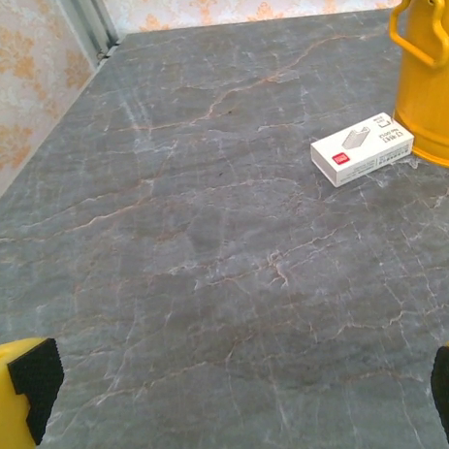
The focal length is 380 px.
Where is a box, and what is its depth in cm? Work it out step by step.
Position in the image: (377, 141)
Edges: (319, 167), (404, 129)
Size in the image = sqrt((404 - 319)^2 + (167 - 129)^2) = 93 px
Real size ≈ 5.7 cm
Distance from the camera = focal length * real size / size in the image = 380 * 5.7 / 93 = 23.3 cm
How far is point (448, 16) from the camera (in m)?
0.169
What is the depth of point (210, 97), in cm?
32.6
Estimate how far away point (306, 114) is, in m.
0.286
